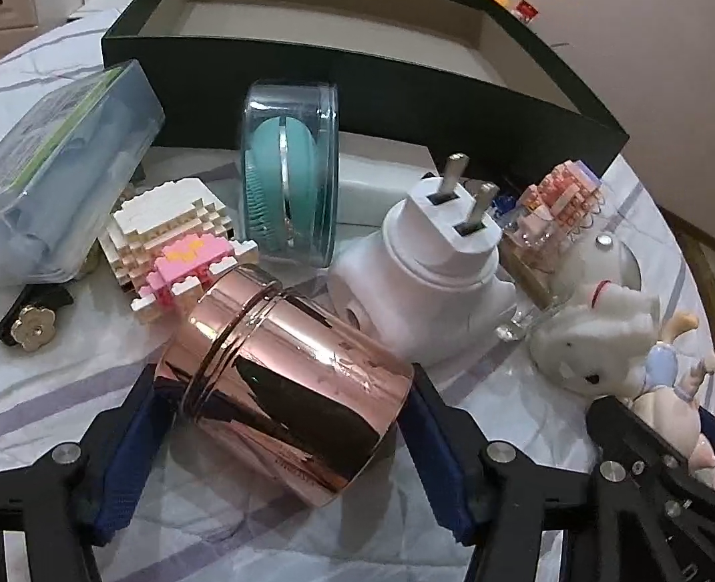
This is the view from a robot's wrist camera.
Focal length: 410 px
**Question:** What's the z-distance of pixel <388, 518> from the camera? (in centimetres)
**Answer:** Roughly 10.9 cm

**Question:** Tell me the distance from the camera to pixel <21, 314>. (in centimetres)
**Answer:** Roughly 9.4 cm

**Question:** Estimate the camera's range to the rose-gold tin at pixel <289, 392>. (in centimetres)
**Answer:** Roughly 8.9 cm

**Question:** camera to pixel <605, 304> distance pls
(in centimetres)
**Answer:** Roughly 13.0 cm

**Question:** Kindly provide the distance between pixel <146, 490> and the rose-gold tin at pixel <289, 392>. (in centimetres)
**Answer:** Roughly 5.2 cm

**Question:** Please compare pixel <144, 166> and pixel <474, 178> and say which is nearer to the camera.
**Answer:** Pixel <144, 166>

**Question:** the depth at pixel <146, 490>? (in centimetres)
**Answer:** Roughly 9.2 cm

